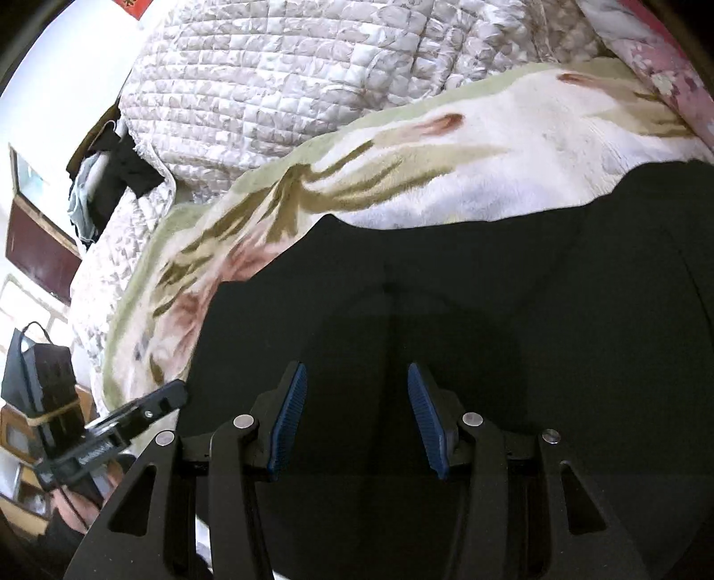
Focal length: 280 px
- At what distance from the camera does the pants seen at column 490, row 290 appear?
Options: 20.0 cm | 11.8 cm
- 11.8 cm
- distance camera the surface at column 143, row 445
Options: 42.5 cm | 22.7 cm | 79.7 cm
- 22.7 cm
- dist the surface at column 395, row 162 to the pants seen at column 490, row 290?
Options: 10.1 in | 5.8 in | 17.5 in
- 5.8 in
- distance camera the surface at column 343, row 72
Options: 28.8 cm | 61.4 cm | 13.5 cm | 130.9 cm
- 28.8 cm
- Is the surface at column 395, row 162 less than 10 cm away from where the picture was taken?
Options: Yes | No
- No
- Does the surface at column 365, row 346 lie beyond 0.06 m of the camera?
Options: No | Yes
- Yes
